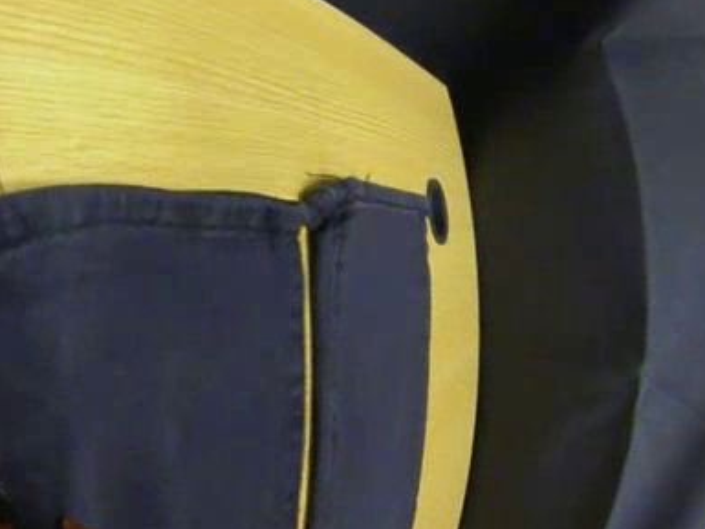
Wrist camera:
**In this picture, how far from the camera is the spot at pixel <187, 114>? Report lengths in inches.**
Roughly 8.1 in.

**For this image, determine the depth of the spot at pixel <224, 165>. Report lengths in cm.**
Roughly 22.3 cm.

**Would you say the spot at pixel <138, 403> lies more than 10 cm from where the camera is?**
Yes.

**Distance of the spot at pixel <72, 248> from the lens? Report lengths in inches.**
Roughly 5.9 in.

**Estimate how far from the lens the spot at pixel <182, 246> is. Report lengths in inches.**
Roughly 7.7 in.

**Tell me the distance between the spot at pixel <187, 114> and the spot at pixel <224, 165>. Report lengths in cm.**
Roughly 2.8 cm.

